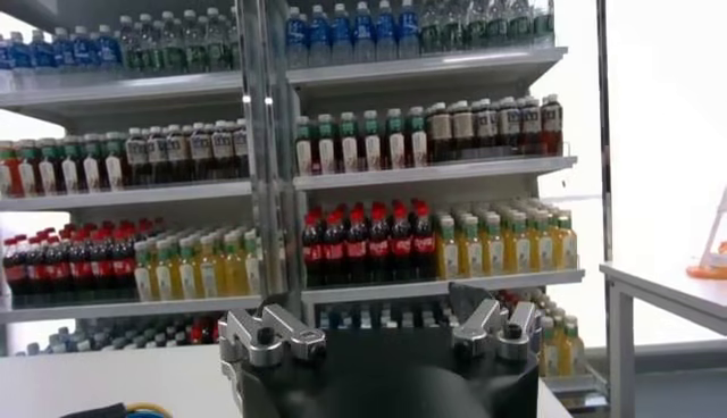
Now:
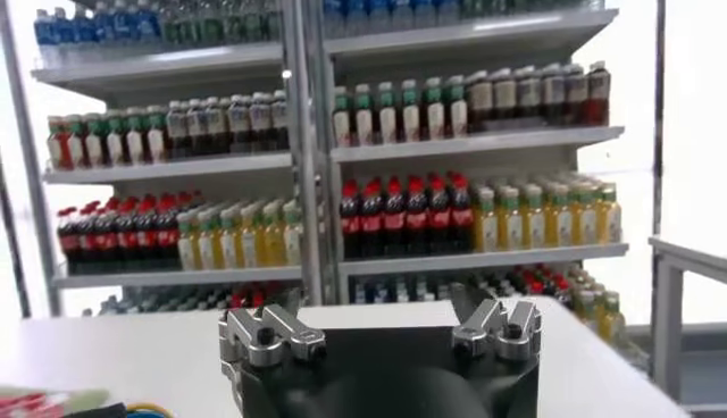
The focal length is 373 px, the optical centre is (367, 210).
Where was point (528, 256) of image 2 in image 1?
[489, 282]
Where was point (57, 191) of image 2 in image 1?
[5, 218]
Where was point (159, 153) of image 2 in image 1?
[117, 180]
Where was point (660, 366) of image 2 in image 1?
[615, 390]
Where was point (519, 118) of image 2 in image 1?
[477, 148]
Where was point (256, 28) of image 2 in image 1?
[219, 58]
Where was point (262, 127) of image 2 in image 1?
[225, 155]
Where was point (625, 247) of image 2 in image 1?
[581, 273]
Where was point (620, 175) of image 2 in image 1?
[576, 202]
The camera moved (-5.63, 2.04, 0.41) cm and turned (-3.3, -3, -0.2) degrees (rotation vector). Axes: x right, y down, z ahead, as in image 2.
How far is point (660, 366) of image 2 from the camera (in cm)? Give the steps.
Same point in image 1: (615, 390)
Lens distortion: small
Corrected for the turn = (615, 390) rotated by (3.3, 3, 0.2) degrees = (637, 371)
Shift in x = 637 - 660 = -23 px
Pixels from centre = 637 - 367 = 270 px
Depth = (focal length · move right - pixels from centre · move ahead) / shift = (373 · (-5.63) - 270 · 0.41) / (-23) = (-2099.99 - 110.7) / (-23) = -2210.69 / (-23) = 96.1 cm
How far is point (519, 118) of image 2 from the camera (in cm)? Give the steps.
Same point in image 1: (477, 148)
Lens distortion: small
Corrected for the turn = (477, 148) rotated by (3.3, 3, 0.2) degrees = (500, 125)
Shift in x = 500 - 519 = -19 px
Pixels from centre = 500 - 367 = 133 px
Depth = (focal length · move right - pixels from centre · move ahead) / shift = (373 · (-5.63) - 133 · 0.41) / (-19) = (-2099.99 - 54.53) / (-19) = -2154.52 / (-19) = 113.4 cm
